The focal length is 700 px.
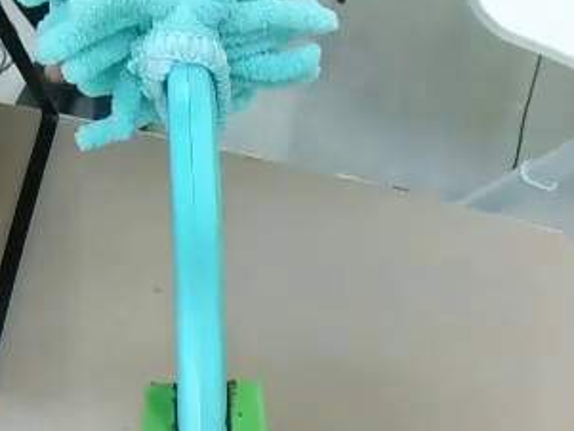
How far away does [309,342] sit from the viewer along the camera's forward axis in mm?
407

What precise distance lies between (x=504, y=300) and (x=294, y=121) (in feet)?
3.15

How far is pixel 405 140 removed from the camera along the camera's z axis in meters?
1.34

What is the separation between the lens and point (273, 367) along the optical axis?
40.3 centimetres

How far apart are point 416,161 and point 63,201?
1.00 meters

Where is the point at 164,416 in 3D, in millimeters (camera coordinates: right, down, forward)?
(-22, 38, 126)

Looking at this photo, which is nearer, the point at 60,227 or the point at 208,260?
the point at 208,260

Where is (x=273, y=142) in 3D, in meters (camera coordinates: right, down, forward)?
(-0.023, -0.140, 1.330)

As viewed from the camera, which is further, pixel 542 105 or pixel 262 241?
pixel 542 105

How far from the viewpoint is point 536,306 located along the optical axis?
0.42 meters

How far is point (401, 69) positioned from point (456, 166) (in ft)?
0.73

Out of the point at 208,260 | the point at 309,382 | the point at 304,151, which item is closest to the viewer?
the point at 208,260

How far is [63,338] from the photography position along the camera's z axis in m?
0.40

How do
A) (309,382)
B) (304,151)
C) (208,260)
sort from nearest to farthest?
(208,260), (309,382), (304,151)

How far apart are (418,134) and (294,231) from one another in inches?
38.51

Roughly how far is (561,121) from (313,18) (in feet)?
4.43

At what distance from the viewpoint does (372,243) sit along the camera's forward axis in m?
0.42

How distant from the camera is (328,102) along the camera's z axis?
135.2cm

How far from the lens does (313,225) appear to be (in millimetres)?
421

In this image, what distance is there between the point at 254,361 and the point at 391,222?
0.12m

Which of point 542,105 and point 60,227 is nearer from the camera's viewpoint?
point 60,227

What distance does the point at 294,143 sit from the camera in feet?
4.37

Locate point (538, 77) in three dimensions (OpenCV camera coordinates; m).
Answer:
(0.534, -0.282, 1.381)
